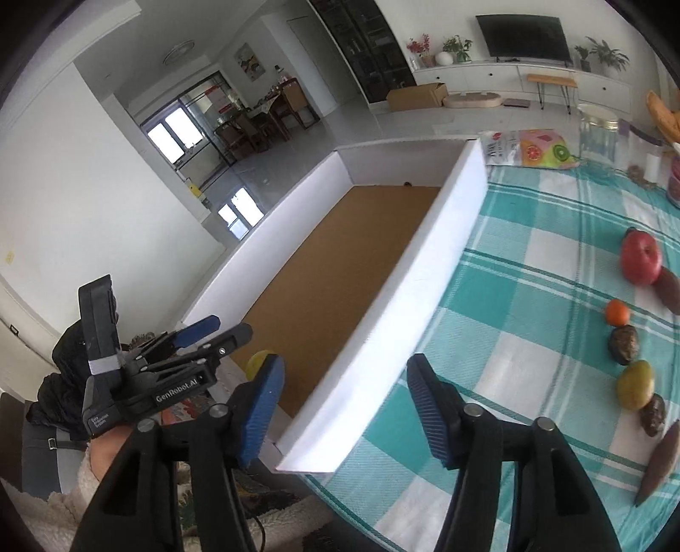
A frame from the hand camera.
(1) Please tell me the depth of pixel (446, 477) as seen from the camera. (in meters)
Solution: about 0.186 meters
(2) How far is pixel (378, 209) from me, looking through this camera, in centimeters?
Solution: about 45.4 centimeters
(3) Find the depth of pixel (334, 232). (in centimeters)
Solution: about 46.9 centimeters
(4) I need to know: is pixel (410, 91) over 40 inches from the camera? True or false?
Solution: true
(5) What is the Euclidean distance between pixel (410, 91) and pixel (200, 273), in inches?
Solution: about 102.6 inches
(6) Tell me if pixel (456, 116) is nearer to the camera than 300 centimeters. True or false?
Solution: true
